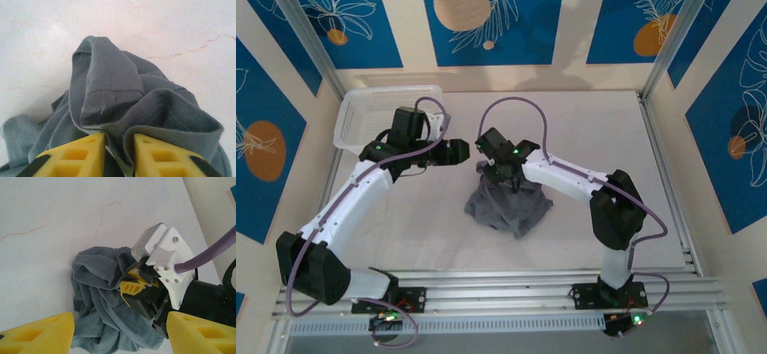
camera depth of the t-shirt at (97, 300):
24.9cm.
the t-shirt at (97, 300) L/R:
Left.
